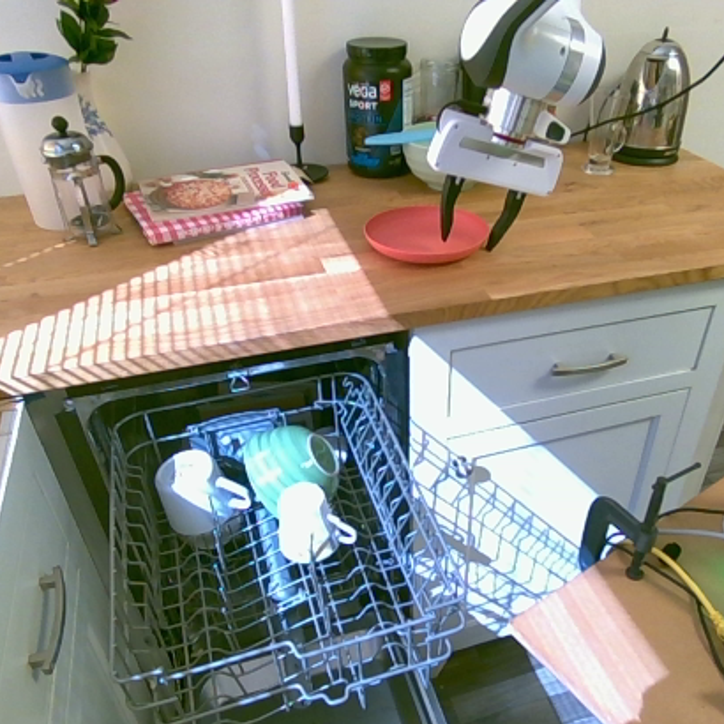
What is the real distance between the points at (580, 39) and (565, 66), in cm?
3.2
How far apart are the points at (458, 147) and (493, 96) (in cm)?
7.9
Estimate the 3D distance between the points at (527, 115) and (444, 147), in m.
0.117
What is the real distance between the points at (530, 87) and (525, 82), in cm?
1.2
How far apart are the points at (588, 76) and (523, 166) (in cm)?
18.1
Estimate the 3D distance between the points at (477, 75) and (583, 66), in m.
0.126
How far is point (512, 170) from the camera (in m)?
0.985
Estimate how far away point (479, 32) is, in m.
0.779
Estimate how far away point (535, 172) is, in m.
0.997
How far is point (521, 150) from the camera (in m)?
0.975
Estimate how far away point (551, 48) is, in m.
0.791
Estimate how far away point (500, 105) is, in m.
0.917
